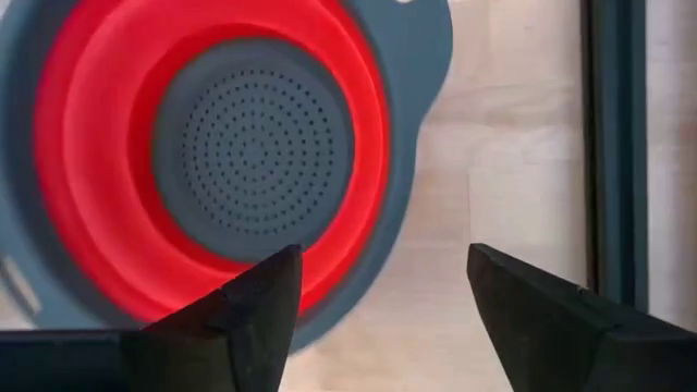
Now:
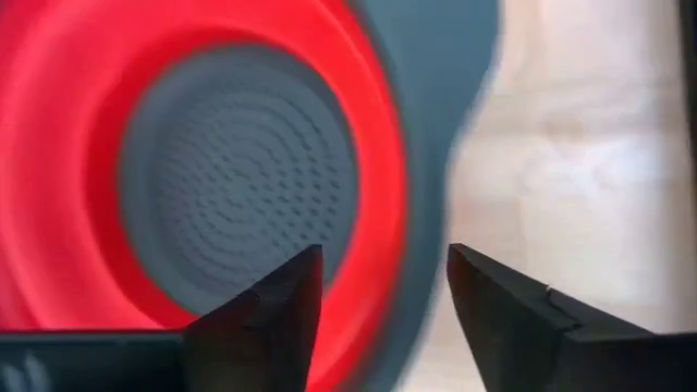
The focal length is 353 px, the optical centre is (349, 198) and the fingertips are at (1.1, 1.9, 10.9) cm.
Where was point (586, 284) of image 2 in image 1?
[512, 234]
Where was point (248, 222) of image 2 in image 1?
[259, 181]
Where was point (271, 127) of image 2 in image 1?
[283, 106]
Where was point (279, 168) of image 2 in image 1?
[287, 138]
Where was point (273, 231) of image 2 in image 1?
[280, 188]
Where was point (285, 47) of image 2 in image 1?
[302, 45]
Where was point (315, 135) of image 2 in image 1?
[314, 112]
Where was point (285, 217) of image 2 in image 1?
[290, 177]
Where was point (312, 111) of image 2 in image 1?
[313, 94]
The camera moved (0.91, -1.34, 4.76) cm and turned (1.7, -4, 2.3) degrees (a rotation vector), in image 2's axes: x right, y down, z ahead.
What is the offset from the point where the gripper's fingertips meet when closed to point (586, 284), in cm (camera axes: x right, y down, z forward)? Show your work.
Same point in image 1: (512, 234)
Lens distortion: small
With the camera's turn undone = (512, 234) rotated by (-1.7, 4, -2.3) degrees = (545, 239)
Shift in y = 239 - 284 = -45 px
Pixels from centre = 239 - 198 = 41 px
Depth = (focal length * move down - pixels from centre * move ahead) / shift = (353 * (-1.34) - 41 * 4.76) / (-45) = (-473.02 - 195.16) / (-45) = -668.18 / (-45) = 14.8 cm
Right of the camera ≈ 10.1 cm
Down from the camera ≈ 3.7 cm
Offset = (right, down, depth) - fingertips = (10.1, 3.7, 14.8) - (1.1, 1.9, 10.9) = (9.0, 1.8, 3.9) cm
Would the fingertips close on that exact spot? no
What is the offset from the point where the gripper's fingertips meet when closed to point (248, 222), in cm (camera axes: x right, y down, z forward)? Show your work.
Same point in image 1: (259, 181)
Lens distortion: small
With the camera's turn undone = (259, 181) rotated by (-1.7, 4, -2.3) degrees = (284, 195)
Shift in x = 284 - 248 = 36 px
Pixels from centre = 284 - 349 = -65 px
Depth = (focal length * move right - pixels from centre * move ahead) / shift = (353 * 0.91 - (-65) * 4.76) / 36 = (321.23 - (-309.4)) / 36 = 630.63 / 36 = 17.5 cm
Right of the camera = (x - centre x) * depth / focal length = (248 - 349) * 17.5 / 353 = -5.0 cm
Down from the camera = (y - centre y) * depth / focal length = (222 - 198) * 17.5 / 353 = 1.2 cm
Offset = (right, down, depth) - fingertips = (-5.0, 1.2, 17.5) - (1.1, 1.9, 10.9) = (-6.1, -0.7, 6.6) cm
Would the fingertips close on that exact spot? no
